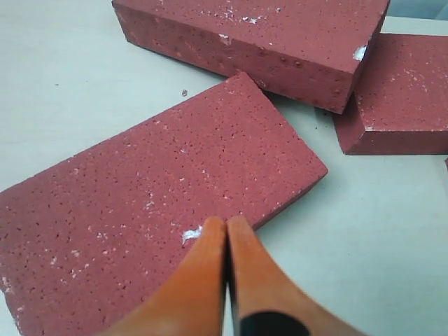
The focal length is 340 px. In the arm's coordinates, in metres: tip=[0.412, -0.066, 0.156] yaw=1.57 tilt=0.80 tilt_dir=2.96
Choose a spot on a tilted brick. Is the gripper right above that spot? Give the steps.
Tilted brick: pixel (266, 29)
Where the gripper would land: (190, 276)
Gap right in the image ≈ 0.054 m
Gap up in the image ≈ 0.201 m
Image right, in the arm's axes = (cos(yaw), sin(yaw)) = (cos(1.57), sin(1.57)) = (0.001, 1.000)
Image up, in the arm's axes = (-sin(yaw), cos(yaw)) = (-1.000, 0.001)
Move = gap right * image right + gap up * image up = 0.054 * (0.001, 1.000) + 0.201 * (-1.000, 0.001) = (-0.201, 0.054) m
New position = tip + move = (0.412, -0.066) + (-0.201, 0.054) = (0.211, -0.012) m
Length of the move = sqrt((-0.201)^2 + 0.054^2) = 0.208 m
Lined up (within 0.02 m)? 0.208 >= 0.02, so no
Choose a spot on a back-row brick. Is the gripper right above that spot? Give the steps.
Back-row brick: pixel (406, 98)
Where the gripper would land: (190, 276)
Gap right in the image ≈ 0.200 m
Gap up in the image ≈ 0.166 m
Image right, in the arm's axes = (cos(yaw), sin(yaw)) = (cos(1.57), sin(1.57)) = (0.001, 1.000)
Image up, in the arm's axes = (-sin(yaw), cos(yaw)) = (-1.000, 0.001)
Move = gap right * image right + gap up * image up = 0.200 * (0.001, 1.000) + 0.166 * (-1.000, 0.001) = (-0.166, 0.200) m
New position = tip + move = (0.412, -0.066) + (-0.166, 0.200) = (0.246, 0.134) m
Length of the move = sqrt((-0.166)^2 + 0.200^2) = 0.260 m
Lined up (within 0.02 m)? 0.260 >= 0.02, so no
